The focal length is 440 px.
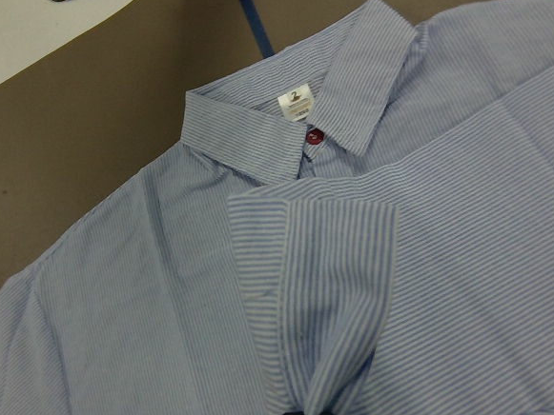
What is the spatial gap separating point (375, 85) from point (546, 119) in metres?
0.111

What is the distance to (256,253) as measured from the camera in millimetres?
179

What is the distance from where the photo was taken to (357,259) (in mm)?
165

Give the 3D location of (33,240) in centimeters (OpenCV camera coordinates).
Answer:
(-21.3, 2.9, 38.4)

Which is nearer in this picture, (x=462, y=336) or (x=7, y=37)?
(x=462, y=336)

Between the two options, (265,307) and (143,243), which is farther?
(143,243)

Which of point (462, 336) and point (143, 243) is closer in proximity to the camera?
point (462, 336)

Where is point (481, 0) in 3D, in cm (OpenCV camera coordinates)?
(14.5, -14.8, 31.3)

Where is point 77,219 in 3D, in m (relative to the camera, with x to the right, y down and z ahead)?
(-0.171, 0.010, 0.376)

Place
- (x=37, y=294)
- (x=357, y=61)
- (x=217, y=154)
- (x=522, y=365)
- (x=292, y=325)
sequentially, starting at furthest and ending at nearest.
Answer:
(x=37, y=294) → (x=217, y=154) → (x=357, y=61) → (x=522, y=365) → (x=292, y=325)

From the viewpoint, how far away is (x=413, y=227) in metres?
0.291

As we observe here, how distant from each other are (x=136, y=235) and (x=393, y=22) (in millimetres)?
253

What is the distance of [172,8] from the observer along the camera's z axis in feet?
1.281

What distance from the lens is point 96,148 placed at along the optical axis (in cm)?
38.4

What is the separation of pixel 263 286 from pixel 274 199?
36mm

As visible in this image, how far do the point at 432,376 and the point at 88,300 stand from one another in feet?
0.863

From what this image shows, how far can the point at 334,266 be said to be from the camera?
0.545 feet

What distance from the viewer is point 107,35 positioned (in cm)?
40.6

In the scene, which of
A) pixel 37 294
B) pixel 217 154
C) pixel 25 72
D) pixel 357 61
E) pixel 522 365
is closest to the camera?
pixel 522 365

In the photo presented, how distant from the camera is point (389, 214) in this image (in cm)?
17.0

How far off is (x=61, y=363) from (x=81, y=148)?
181 millimetres

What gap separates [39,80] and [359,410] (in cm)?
40.2

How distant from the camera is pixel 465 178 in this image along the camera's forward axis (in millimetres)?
288
